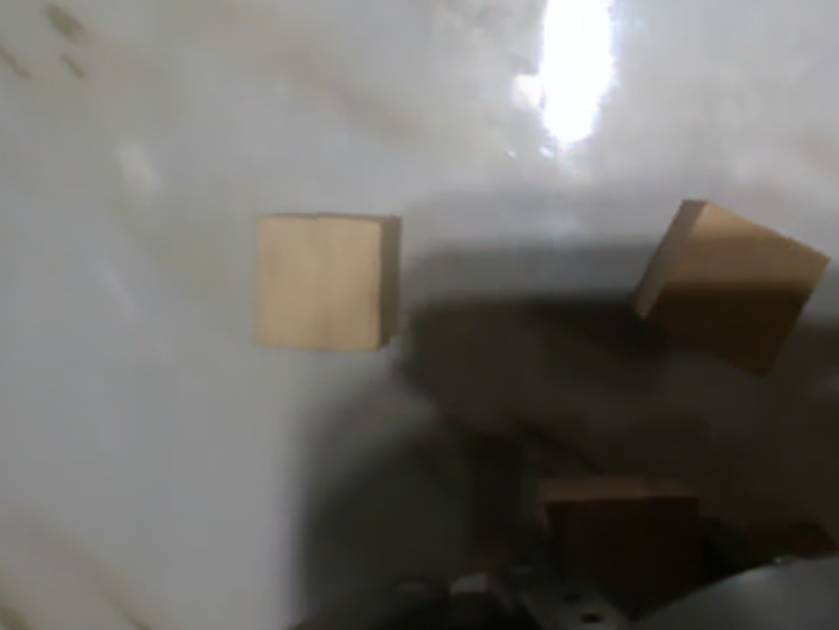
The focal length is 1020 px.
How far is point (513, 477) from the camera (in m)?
0.264
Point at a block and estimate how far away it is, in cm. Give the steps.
Position in the image: (731, 279)
Endpoints: (698, 344), (758, 225)
Span in pixels = sqrt((758 - 698)^2 + (344 - 225)^2) = 133 px
Real span: about 2.9 cm
Depth = focal length * real span / span in pixels = 1020 * 2.9 / 133 = 22.2 cm
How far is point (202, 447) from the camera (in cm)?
26.9
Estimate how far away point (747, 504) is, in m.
0.262
